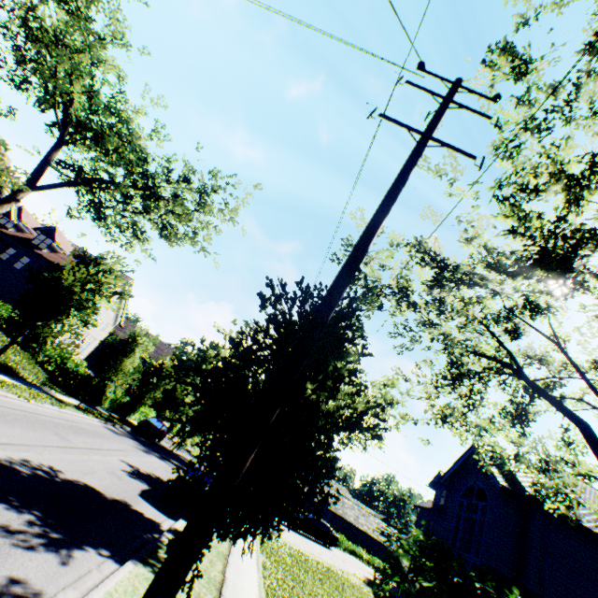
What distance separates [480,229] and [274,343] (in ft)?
20.1

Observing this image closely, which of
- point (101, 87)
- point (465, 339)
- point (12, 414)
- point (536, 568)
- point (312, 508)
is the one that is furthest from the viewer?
point (312, 508)

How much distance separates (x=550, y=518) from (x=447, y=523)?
16.9ft

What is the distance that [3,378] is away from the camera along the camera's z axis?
14.1 m

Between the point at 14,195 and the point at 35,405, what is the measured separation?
34.7 feet

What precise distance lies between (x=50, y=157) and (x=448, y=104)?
20.5 meters

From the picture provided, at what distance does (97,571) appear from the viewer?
217 inches

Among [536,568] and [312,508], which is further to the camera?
[312,508]

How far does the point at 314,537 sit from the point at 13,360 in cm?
2644

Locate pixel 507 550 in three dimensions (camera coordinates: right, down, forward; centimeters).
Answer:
(923, 1113, 1322)

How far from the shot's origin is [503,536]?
13453 millimetres

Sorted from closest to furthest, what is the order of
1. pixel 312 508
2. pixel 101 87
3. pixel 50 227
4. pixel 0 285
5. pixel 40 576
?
pixel 40 576 → pixel 101 87 → pixel 0 285 → pixel 50 227 → pixel 312 508

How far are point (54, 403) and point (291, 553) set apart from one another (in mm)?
15292

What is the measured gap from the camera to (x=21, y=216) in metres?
34.0

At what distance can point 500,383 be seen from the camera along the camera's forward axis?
10992 mm

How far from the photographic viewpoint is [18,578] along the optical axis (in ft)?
14.0

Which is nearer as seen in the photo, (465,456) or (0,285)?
(465,456)

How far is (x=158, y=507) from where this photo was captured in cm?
1090

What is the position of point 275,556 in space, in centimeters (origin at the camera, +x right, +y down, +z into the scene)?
(-115, 1248, 1449)

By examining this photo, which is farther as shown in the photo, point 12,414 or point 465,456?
point 465,456

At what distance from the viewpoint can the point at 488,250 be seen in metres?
8.06

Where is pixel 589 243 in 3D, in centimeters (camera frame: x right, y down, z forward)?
(661, -127, 681)

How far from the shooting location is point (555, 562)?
42.0ft
